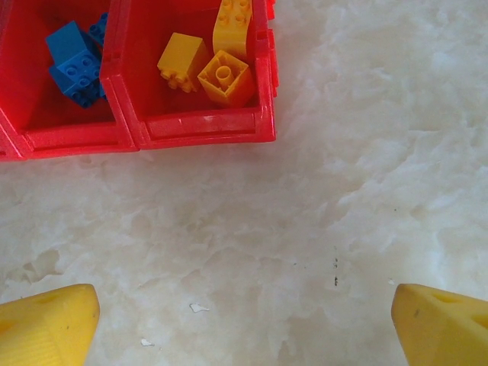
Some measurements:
lateral and vertical end effector move to the blue brick @ 75,52 (mm; count left and down as positive) = (+146, -65)
lateral and vertical end effector move to the blue lego @ 97,30 (mm; use signs: + is left and down) = (+143, -84)
depth of the blue lego @ 97,30 (mm) = 289
forward reach from the jaw tips to the blue brick @ 75,52 (mm) = 214
